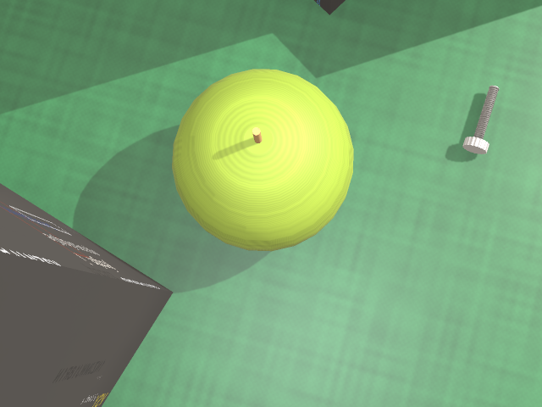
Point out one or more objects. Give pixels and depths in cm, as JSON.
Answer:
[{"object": "bolt", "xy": [477, 139], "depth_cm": 27.6}]

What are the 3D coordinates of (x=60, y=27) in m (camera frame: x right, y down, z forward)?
(-0.089, -0.075, 0.300)

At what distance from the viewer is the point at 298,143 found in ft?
0.747

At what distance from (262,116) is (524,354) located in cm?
13.8

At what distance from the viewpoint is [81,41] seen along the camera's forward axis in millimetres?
299

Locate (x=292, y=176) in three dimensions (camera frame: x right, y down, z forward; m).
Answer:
(0.007, -0.009, 0.227)

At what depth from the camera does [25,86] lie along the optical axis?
29.7 cm

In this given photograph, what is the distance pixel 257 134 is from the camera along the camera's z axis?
0.217 m

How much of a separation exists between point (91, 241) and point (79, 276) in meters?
0.123

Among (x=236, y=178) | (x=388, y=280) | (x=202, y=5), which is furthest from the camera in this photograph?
(x=202, y=5)

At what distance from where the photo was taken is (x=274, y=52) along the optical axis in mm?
295

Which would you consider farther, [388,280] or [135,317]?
[388,280]

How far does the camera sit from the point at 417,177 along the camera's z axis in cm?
28.4

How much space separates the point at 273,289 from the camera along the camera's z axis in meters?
0.279

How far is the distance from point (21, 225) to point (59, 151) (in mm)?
117

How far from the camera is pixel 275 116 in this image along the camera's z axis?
0.751 feet

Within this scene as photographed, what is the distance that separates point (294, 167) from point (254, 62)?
8.3 cm

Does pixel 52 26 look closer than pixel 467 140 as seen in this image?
No
